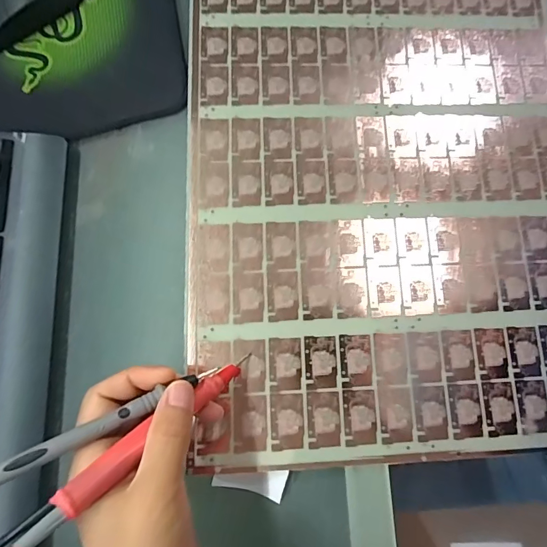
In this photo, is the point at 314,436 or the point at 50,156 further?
the point at 50,156

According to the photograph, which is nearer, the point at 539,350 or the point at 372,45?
the point at 539,350

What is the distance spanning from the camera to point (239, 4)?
0.338 m

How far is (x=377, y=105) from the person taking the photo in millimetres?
309

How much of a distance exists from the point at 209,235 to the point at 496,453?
9.70 inches

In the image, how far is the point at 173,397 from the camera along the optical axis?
8.66 inches

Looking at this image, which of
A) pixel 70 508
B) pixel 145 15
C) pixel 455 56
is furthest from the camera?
pixel 145 15

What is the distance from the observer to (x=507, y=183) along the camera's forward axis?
0.950ft

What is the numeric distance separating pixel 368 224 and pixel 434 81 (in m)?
0.139

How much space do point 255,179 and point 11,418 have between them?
0.238 m

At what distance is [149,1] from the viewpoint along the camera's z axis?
1.218 ft

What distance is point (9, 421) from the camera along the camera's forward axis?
291mm

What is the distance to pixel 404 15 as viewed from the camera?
32.9 centimetres

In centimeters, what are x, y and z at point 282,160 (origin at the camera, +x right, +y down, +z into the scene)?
(0.9, -8.4, 30.1)

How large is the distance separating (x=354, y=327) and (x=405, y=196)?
10.7 centimetres

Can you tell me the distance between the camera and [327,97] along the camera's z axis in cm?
31.3

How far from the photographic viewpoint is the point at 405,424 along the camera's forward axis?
0.249 metres

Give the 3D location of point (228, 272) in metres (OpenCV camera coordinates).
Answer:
(-0.030, 0.000, 0.285)

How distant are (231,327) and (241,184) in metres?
0.106

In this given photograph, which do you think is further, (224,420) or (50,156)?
(50,156)

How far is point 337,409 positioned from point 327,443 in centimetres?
2.2

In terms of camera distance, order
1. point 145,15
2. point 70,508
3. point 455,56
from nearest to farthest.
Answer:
1. point 70,508
2. point 455,56
3. point 145,15

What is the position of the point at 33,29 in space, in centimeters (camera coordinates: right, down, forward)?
(-21.3, -22.0, 39.2)
